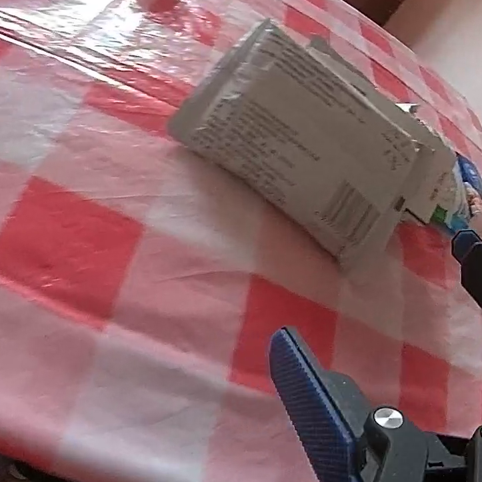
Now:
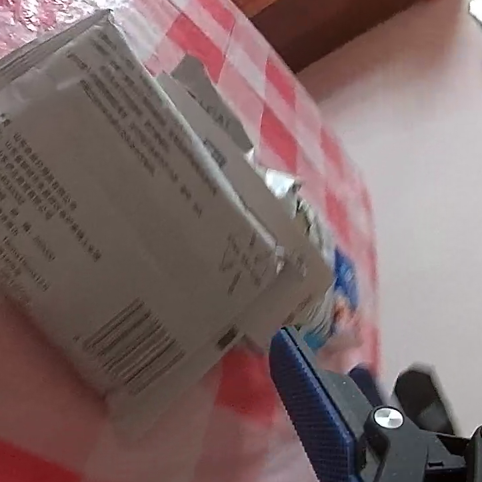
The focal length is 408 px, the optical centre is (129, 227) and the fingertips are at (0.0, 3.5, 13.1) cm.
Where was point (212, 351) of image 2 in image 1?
[393, 214]
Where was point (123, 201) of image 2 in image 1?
[321, 124]
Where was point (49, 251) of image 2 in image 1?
[289, 162]
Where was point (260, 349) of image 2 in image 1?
[421, 221]
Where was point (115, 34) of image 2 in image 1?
[281, 34]
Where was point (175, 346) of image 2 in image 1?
[373, 207]
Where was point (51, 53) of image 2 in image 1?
[248, 51]
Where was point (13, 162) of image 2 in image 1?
[254, 116]
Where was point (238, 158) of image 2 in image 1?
[372, 92]
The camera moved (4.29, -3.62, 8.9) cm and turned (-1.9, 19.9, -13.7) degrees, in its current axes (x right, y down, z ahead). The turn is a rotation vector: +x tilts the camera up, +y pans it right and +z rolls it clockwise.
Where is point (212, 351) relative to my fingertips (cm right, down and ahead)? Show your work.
Same point in image 1: (393, 214)
Lens distortion: large, but it has little effect on this depth
With the camera's turn undone = (393, 214) rotated by (1.9, -19.9, 13.7) degrees = (222, 242)
Disparity in y = 242 - 351 = -109 px
Pixels from centre = 242 - 227 = 15 px
Depth = (focal length * move down - pixels from centre * move ahead) / disparity = (408 * (-3.62) - 15 * 8.9) / (-109) = (-1476.96 - 133.5) / (-109) = -1610.46 / (-109) = 14.8 cm
Right of the camera: about 3.1 cm
Down from the camera: about 4.7 cm
From the fingertips = (right, down, depth) - fingertips = (3.1, 4.7, 14.8) - (0.0, 3.5, 13.1) = (3.1, 1.2, 1.7) cm
Would closing now pinch that exact spot? maybe
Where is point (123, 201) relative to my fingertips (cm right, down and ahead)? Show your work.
Same point in image 1: (321, 124)
Lens distortion: too large to triangulate
Depth by eye: about 13.1 cm
Right of the camera = (x - centre x) * depth / focal length = (123 - 129) * 13.1 / 408 = -0.2 cm
Down from the camera = (y - centre y) * depth / focal length = (201 - 227) * 13.1 / 408 = -0.8 cm
From the fingertips = (right, down, depth) - fingertips = (-0.2, -0.8, 13.1) - (0.0, 3.5, 13.1) = (-0.2, -4.3, 0.0) cm
Would closing now pinch that exact spot? no
